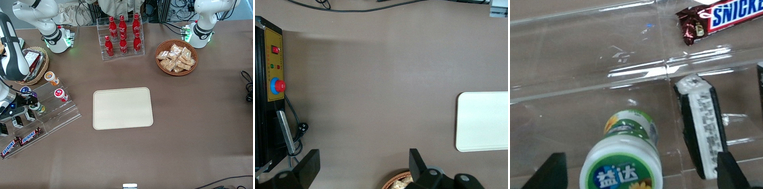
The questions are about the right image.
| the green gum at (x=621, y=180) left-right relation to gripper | left |
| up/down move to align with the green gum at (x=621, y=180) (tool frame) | down: 2.4 centimetres |
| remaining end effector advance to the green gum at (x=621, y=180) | 1.1 centimetres |
